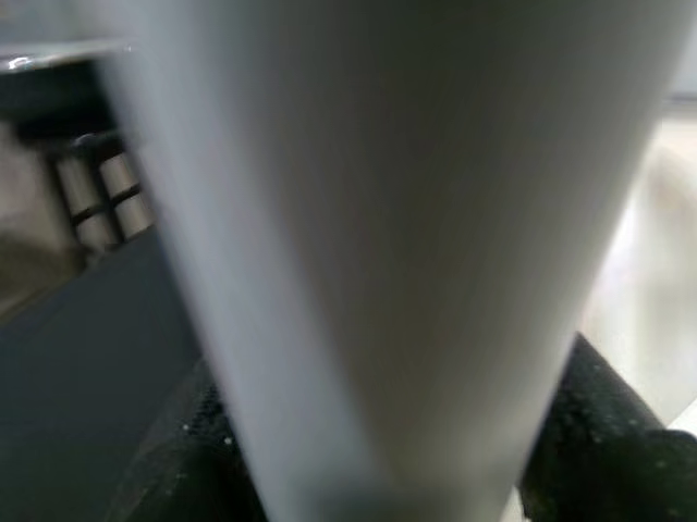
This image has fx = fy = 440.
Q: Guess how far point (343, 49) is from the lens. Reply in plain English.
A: Point (343, 49) lies at roughly 4.8 cm from the camera.
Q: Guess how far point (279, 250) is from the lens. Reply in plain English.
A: Point (279, 250) lies at roughly 6.1 cm from the camera.
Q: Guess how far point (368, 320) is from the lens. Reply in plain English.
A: Point (368, 320) lies at roughly 6.3 cm from the camera.
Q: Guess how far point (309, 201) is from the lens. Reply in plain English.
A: Point (309, 201) lies at roughly 5.7 cm from the camera.
